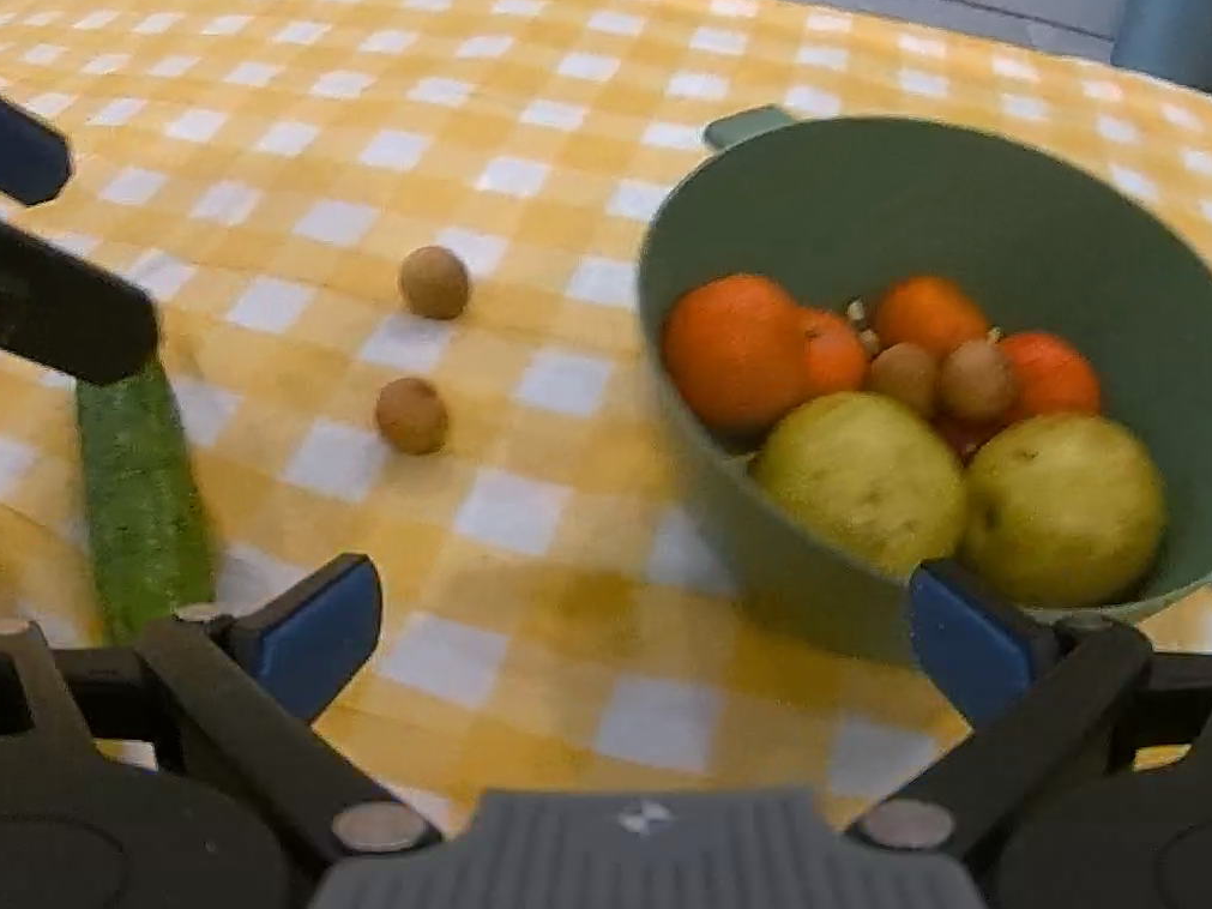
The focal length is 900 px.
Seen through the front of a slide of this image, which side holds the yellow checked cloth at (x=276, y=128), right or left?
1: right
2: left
2
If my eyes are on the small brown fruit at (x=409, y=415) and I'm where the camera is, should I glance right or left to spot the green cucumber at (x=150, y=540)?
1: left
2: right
1
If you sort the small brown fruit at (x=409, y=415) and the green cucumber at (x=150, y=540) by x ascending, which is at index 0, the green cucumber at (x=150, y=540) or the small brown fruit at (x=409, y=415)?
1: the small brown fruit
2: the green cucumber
2
